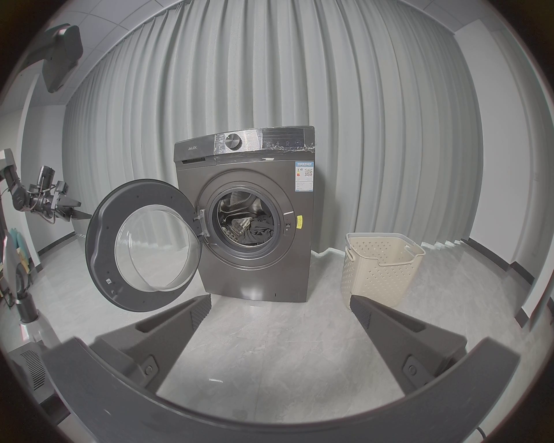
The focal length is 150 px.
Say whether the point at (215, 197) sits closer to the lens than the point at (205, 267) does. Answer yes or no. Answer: Yes
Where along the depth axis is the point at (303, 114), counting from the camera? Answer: 0.888m
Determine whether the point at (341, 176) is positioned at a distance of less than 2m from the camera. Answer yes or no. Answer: Yes
